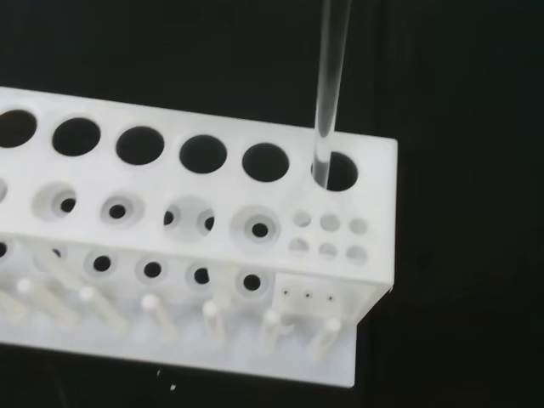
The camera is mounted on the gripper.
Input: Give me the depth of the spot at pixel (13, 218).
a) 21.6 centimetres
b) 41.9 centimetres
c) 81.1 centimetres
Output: a
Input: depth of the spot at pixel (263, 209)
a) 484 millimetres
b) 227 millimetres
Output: b
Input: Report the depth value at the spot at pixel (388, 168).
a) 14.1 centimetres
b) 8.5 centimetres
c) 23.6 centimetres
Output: c
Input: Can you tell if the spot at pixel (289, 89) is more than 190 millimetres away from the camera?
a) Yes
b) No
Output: a
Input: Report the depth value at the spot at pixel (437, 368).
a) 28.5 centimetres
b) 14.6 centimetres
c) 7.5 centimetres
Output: a
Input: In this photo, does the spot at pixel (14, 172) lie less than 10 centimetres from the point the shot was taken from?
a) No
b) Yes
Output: a
